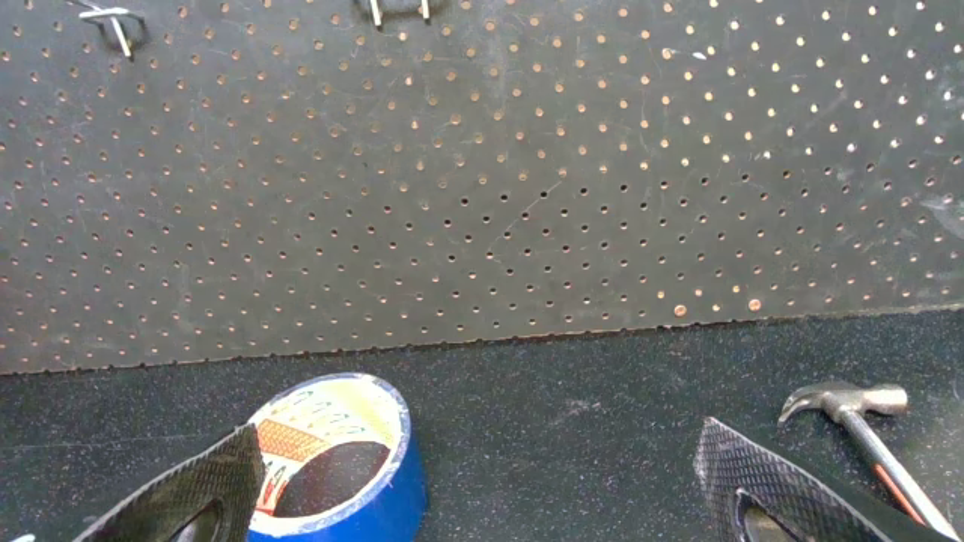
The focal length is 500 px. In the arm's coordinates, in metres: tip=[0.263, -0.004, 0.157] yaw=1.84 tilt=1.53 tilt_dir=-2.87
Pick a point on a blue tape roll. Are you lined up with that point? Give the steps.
Blue tape roll: pixel (333, 450)
Spot straight below the gripper: below the image
Error right in the image ≈ -0.101 m
Error up in the image ≈ 0.121 m
Image right, in the arm's axes = (cos(yaw), sin(yaw)) = (cos(1.84), sin(1.84)) = (-0.266, 0.964)
Image up, in the arm's axes = (-sin(yaw), cos(yaw)) = (-0.964, -0.266)
Move = error right × image right + error up × image up = -0.101 × (-0.266, 0.964) + 0.121 × (-0.964, -0.266) = (-0.090, -0.130) m
Goal = tip + move = (0.263, -0.004) + (-0.090, -0.130) = (0.173, -0.134) m
Length of the move = √((-0.090)² + (-0.130)²) = 0.158 m
Lined up (within 0.02 m)? 0.158 ≥ 0.02, so no
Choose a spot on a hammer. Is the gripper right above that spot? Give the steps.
Hammer: pixel (851, 414)
Spot straight below the gripper: below the image
Error right in the image ≈ 0.179 m
Error up in the image ≈ 0.116 m
Image right, in the arm's axes = (cos(yaw), sin(yaw)) = (cos(1.84), sin(1.84)) = (-0.266, 0.964)
Image up, in the arm's axes = (-sin(yaw), cos(yaw)) = (-0.964, -0.266)
Move = error right × image right + error up × image up = 0.179 × (-0.266, 0.964) + 0.116 × (-0.964, -0.266) = (-0.159, 0.142) m
Goal = tip + move = (0.263, -0.004) + (-0.159, 0.142) = (0.104, 0.138) m
Length of the move = √((-0.159)² + 0.142²) = 0.213 m
Lined up (within 0.02 m)? 0.213 ≥ 0.02, so no
